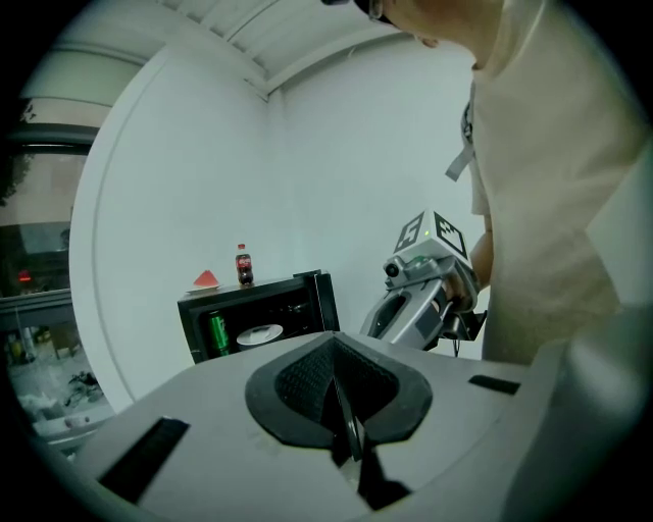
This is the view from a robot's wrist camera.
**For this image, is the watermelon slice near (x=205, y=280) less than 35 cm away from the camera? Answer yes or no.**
No.

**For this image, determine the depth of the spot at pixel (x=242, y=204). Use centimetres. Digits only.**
72.6

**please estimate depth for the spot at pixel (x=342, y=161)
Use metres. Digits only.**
0.797

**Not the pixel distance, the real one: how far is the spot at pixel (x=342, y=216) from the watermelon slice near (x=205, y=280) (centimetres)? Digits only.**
68.7

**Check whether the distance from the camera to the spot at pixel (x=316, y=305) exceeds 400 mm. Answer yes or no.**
Yes.

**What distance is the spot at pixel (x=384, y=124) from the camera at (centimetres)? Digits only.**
67.0

